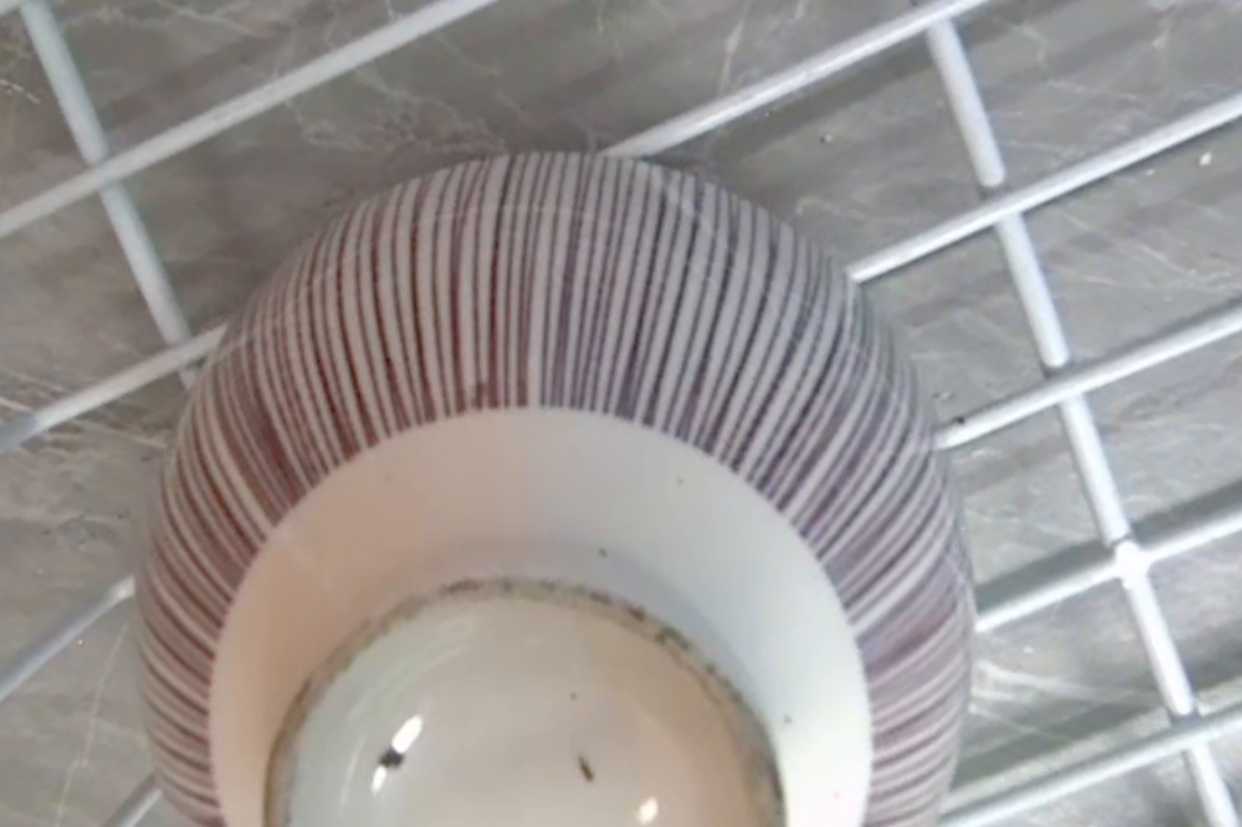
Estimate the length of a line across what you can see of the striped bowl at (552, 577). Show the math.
Actual span ≈ 9.4 cm
Edge pixels: (144, 644), (968, 588)
Span in the image = √((968 − 144)² + (644 − 588)²) = 826 px
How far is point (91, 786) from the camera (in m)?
0.208
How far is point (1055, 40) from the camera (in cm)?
18.0
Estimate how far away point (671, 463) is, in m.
0.121
